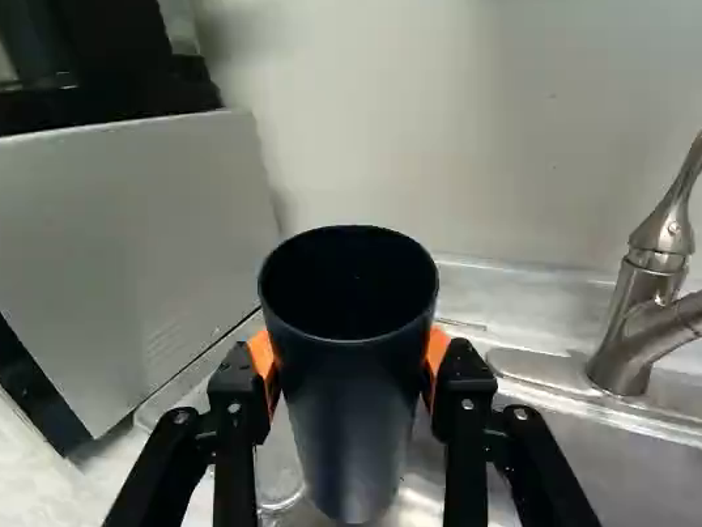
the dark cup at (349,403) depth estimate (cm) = 11.4
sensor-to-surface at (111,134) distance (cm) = 29.9
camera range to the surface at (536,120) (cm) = 36.7
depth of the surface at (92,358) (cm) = 30.6
